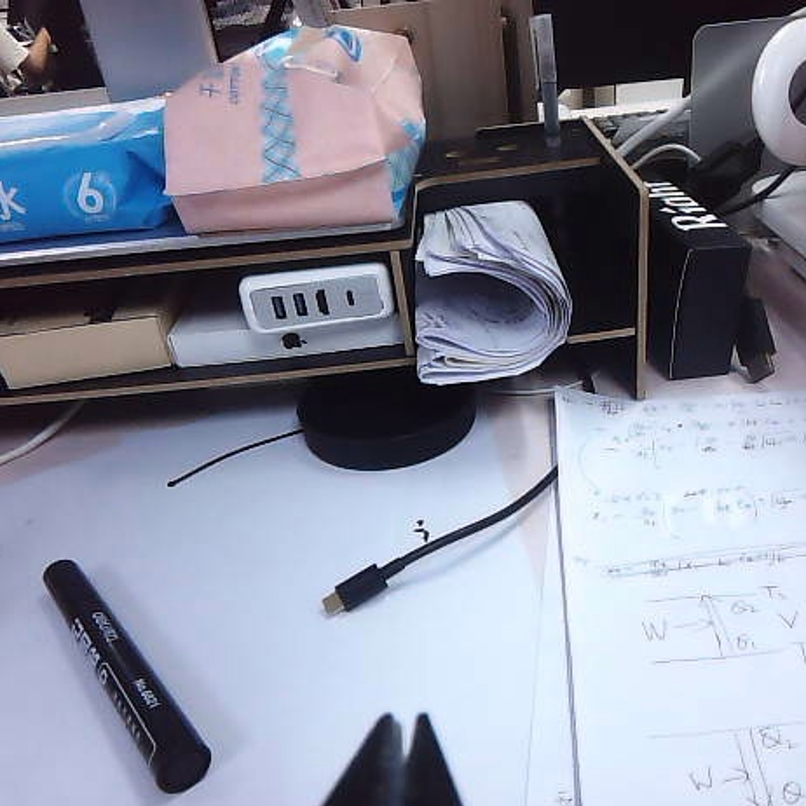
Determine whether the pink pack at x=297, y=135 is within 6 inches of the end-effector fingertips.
nope
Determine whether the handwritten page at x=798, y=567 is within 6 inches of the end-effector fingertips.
nope
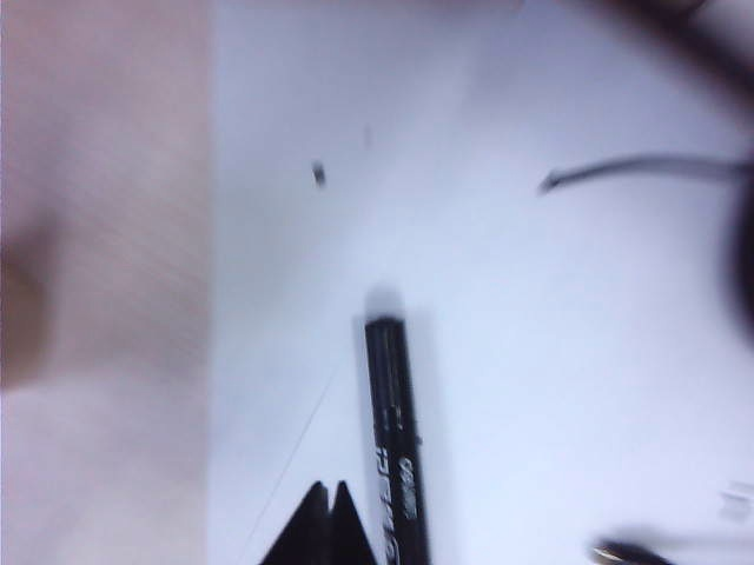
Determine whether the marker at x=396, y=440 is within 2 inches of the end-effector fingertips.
nope
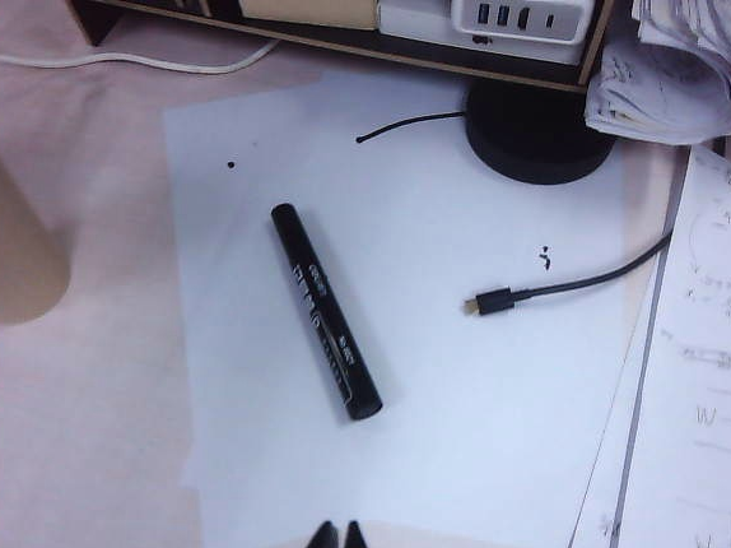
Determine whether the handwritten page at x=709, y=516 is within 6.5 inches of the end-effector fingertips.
nope
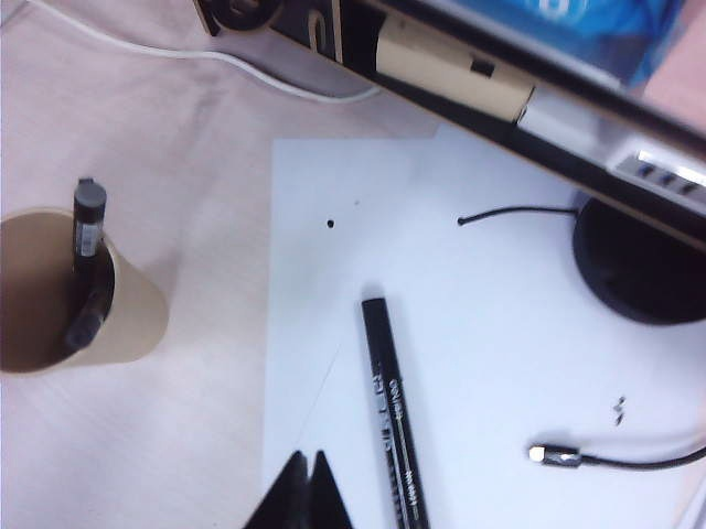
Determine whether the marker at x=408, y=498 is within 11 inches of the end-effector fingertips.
yep
